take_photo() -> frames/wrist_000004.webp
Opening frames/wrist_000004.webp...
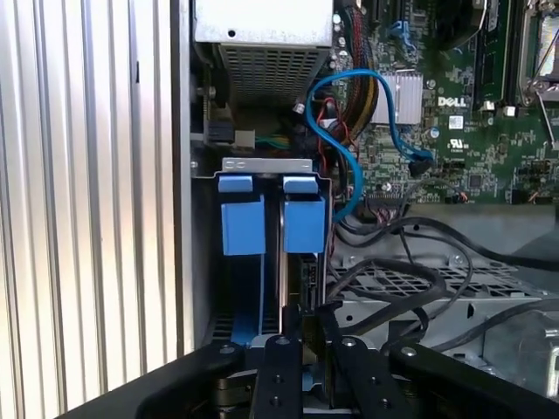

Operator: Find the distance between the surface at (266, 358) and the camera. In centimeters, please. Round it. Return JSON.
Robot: {"estimate_cm": 10}
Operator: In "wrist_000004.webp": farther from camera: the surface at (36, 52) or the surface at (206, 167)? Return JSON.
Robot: {"estimate": "surface at (36, 52)"}
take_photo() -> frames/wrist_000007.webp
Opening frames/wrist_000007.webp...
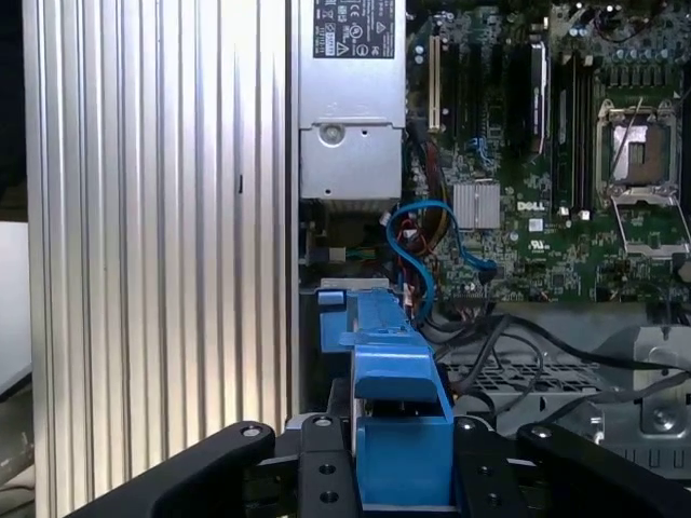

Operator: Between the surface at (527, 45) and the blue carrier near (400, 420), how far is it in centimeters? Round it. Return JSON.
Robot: {"estimate_cm": 35}
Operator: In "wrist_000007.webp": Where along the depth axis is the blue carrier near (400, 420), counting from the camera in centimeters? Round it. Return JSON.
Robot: {"estimate_cm": 11}
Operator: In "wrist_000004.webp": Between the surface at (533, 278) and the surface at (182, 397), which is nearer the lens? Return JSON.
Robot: {"estimate": "surface at (182, 397)"}
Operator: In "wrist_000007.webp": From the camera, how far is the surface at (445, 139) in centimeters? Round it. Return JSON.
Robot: {"estimate_cm": 41}
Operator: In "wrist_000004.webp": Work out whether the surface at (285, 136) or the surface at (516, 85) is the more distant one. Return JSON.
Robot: {"estimate": "surface at (516, 85)"}
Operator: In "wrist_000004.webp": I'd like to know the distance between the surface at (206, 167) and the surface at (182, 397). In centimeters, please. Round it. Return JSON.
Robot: {"estimate_cm": 12}
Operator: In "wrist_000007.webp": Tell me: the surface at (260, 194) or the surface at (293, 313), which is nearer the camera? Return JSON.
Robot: {"estimate": "surface at (293, 313)"}
